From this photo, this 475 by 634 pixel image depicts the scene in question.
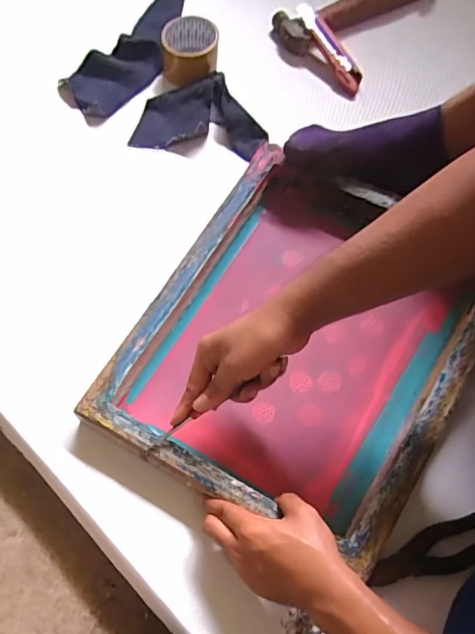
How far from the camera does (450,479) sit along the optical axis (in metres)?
0.510

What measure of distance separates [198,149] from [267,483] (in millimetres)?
486

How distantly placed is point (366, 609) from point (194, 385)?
10.09 inches

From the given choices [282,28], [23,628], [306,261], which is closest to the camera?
[23,628]

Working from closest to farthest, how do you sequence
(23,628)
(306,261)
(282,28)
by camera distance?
(23,628) < (306,261) < (282,28)

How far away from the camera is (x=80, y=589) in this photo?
0.460m

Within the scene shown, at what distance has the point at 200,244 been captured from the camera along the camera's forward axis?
60.5 centimetres

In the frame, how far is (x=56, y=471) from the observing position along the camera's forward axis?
0.472 meters

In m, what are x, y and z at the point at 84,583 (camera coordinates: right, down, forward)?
(-0.189, 0.329, 0.463)

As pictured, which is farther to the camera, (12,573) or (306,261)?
(306,261)

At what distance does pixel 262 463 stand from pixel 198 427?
0.087 meters

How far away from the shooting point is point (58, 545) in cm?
48.0

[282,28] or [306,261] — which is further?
[282,28]

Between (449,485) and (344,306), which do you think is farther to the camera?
(449,485)

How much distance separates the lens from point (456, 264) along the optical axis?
1.413ft

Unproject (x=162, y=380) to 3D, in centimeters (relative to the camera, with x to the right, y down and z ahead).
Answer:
(-9.7, 8.4, 54.8)

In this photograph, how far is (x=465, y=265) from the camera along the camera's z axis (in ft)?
1.416

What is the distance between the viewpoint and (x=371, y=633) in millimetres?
329

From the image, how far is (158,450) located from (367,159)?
0.446 m

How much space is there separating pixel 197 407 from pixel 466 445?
30.9 cm

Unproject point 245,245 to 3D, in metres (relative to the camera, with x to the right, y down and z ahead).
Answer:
(0.002, -0.082, 0.661)

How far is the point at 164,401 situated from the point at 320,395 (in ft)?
0.618

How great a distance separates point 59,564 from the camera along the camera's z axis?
471 millimetres
